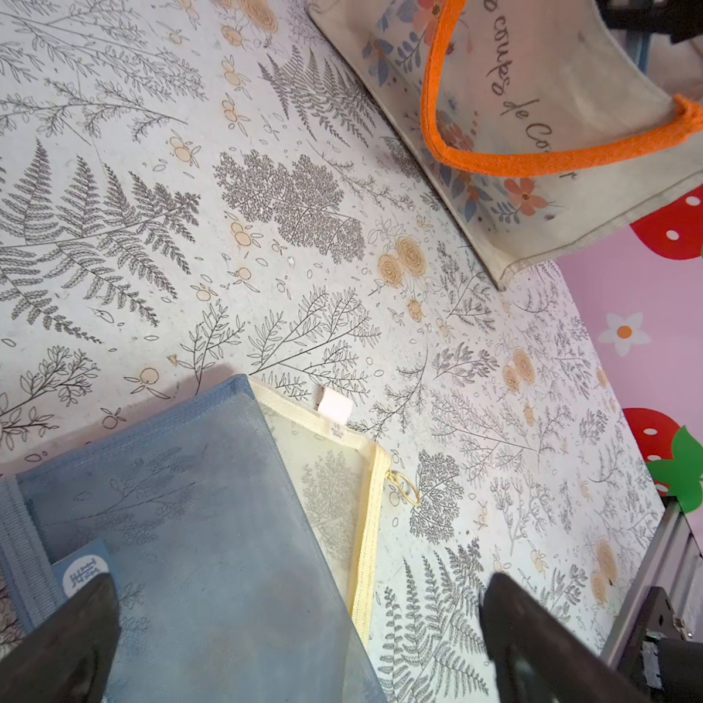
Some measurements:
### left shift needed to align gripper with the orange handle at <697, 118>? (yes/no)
no

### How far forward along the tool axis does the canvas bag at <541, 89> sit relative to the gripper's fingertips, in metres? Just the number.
0.271

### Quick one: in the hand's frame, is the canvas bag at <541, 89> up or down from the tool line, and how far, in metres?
0.126 up

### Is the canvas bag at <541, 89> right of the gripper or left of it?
right

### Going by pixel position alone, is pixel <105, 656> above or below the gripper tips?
below

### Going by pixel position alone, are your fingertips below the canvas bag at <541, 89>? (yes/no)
yes

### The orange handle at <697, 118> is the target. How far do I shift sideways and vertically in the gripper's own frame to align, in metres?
0.233 to the right / 0.105 up

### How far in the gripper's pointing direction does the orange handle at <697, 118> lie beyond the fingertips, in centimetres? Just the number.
20.9

